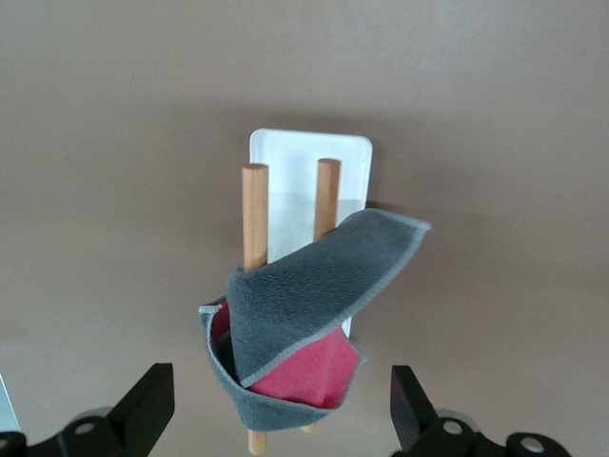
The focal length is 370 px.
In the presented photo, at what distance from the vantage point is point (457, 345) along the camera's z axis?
393mm

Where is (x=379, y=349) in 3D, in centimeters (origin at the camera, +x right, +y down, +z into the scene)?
(7.9, 13.0, 40.8)

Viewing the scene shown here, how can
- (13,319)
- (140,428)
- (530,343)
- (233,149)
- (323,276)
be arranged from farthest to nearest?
(13,319), (530,343), (233,149), (323,276), (140,428)

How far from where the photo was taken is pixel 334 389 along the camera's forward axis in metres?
0.316

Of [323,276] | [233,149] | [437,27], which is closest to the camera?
[323,276]

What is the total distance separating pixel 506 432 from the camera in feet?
1.425

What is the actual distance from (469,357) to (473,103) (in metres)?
0.263

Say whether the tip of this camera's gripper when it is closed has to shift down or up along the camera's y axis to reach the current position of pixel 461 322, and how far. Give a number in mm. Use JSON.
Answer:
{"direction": "down", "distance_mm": 31}

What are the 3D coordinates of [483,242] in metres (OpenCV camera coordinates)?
(0.165, 0.009, 0.343)

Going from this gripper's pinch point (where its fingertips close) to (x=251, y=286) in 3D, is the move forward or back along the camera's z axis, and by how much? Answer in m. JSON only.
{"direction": "forward", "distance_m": 0.065}

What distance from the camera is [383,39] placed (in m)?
0.286

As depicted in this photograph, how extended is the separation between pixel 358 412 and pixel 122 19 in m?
0.476

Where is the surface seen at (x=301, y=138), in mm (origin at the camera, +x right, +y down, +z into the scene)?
(-5, -82, 321)

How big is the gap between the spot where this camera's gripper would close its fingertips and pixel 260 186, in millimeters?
100

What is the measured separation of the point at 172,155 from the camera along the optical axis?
0.346 m

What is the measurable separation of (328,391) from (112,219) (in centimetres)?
27.5

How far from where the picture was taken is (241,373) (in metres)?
0.256

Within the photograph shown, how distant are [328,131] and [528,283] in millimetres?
241

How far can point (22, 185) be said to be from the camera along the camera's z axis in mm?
378

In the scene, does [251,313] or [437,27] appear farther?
[437,27]

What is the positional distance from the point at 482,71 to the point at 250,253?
0.229 metres

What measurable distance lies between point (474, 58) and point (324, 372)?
0.894ft

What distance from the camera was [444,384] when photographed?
41.6 cm

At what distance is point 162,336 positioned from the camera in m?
0.439

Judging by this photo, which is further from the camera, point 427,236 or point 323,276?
point 427,236

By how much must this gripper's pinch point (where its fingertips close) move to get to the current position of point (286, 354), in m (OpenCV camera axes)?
(-0.003, 0.019, 0.083)

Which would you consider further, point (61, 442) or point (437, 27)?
point (437, 27)
